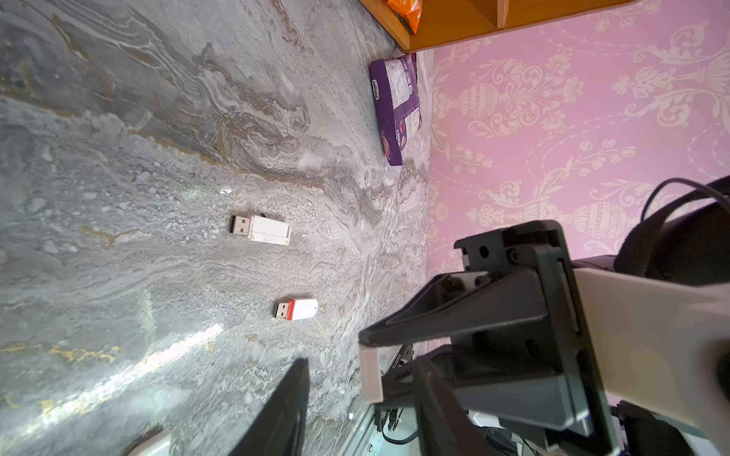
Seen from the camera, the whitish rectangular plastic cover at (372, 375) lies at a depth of 103 mm.
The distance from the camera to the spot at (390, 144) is 386 mm.
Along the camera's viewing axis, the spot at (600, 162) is 585 mm out.
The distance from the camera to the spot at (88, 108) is 114 mm.
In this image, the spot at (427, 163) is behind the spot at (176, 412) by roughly 516 mm.
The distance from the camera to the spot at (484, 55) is 657 mm.
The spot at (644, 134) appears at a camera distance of 546 mm.
